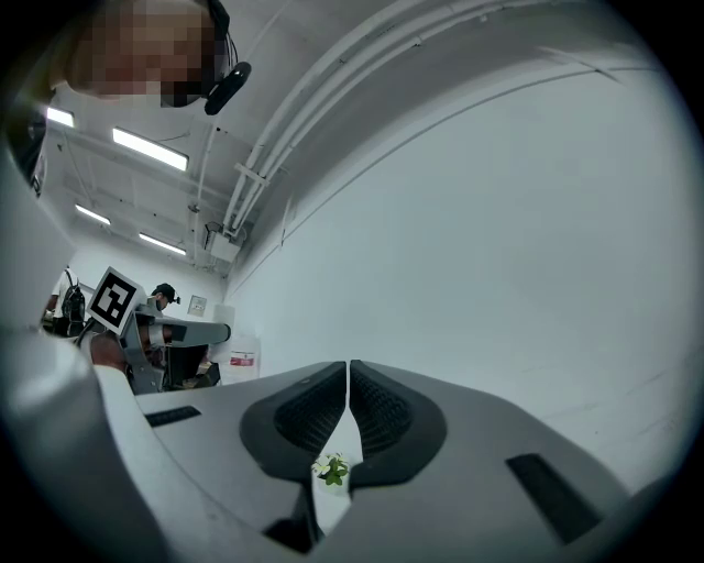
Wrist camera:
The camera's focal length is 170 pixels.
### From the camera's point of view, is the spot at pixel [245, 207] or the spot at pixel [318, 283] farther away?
The spot at pixel [245, 207].

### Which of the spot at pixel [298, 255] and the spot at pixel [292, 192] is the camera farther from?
The spot at pixel [292, 192].

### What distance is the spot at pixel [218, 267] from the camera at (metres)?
4.22 meters.

